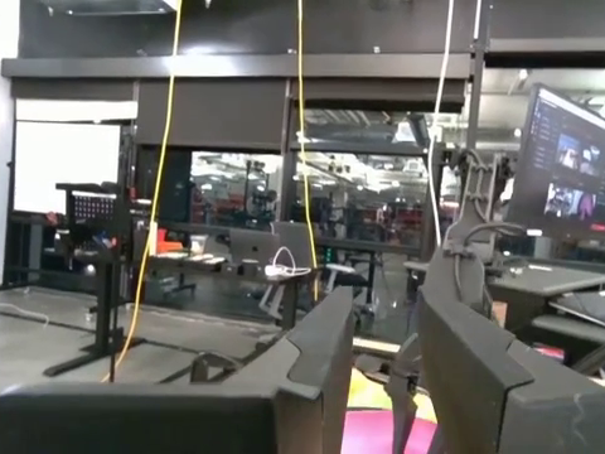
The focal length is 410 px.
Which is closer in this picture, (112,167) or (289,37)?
(289,37)

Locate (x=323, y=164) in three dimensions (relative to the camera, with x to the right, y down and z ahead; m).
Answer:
(0.188, -0.532, 3.495)

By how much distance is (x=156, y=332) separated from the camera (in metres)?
3.34

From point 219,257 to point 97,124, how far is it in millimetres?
2200

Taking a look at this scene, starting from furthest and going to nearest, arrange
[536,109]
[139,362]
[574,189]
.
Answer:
1. [139,362]
2. [574,189]
3. [536,109]

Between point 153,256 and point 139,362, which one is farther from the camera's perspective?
point 139,362

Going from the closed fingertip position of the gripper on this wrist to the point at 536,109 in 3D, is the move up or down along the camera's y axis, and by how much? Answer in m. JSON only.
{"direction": "up", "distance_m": 0.299}

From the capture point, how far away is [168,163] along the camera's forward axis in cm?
372.1

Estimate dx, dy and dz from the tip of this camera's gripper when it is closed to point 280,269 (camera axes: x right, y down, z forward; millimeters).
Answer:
(-137, 215, 2184)

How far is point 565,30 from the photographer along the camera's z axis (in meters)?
2.61

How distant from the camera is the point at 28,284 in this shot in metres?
4.21

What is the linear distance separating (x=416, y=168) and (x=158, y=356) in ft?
7.86

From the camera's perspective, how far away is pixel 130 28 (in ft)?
12.07

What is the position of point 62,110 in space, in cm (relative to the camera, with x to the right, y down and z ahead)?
(-213.4, -104.4, 388.3)

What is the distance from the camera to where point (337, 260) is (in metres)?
3.47

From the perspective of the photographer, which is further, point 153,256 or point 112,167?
point 112,167

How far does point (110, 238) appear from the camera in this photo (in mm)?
2273

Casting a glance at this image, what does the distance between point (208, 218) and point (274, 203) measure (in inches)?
23.81

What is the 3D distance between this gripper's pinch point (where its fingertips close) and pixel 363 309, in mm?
3403

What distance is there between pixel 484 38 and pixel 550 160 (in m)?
2.37

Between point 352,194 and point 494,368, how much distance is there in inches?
134.63

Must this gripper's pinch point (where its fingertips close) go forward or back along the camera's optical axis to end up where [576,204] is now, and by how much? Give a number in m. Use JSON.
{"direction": "forward", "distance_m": 0.969}

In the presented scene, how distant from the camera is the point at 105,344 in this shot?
285.9cm

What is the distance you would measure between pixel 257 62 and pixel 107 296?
81.13 inches

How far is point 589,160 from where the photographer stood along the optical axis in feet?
3.47

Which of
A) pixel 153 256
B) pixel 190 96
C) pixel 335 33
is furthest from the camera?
pixel 190 96

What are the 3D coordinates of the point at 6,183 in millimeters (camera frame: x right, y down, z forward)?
(-2733, -403, 4082)
